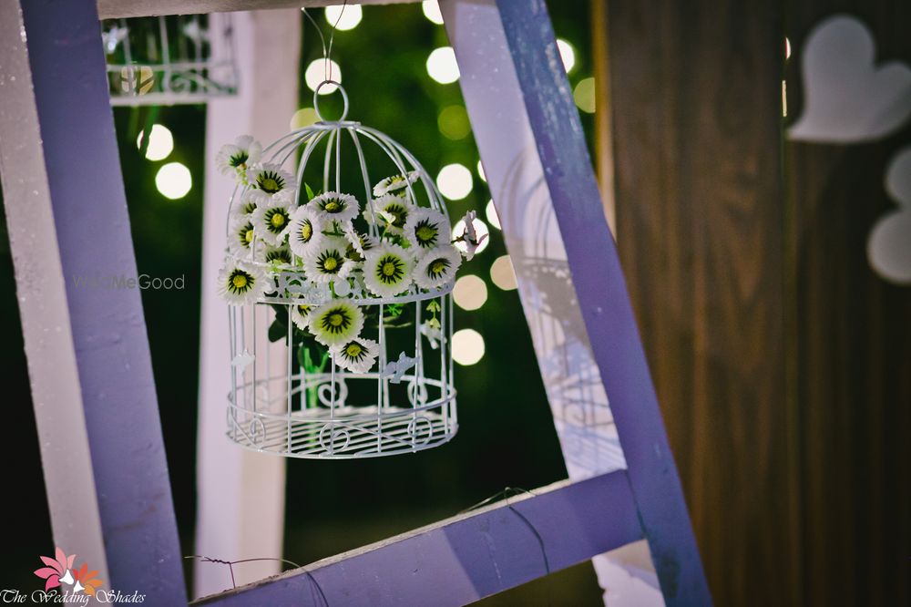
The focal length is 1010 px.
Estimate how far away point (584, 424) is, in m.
0.75
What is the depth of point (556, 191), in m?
0.68
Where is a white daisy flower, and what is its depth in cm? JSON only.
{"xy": [335, 322], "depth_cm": 63.7}
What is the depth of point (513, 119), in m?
0.71
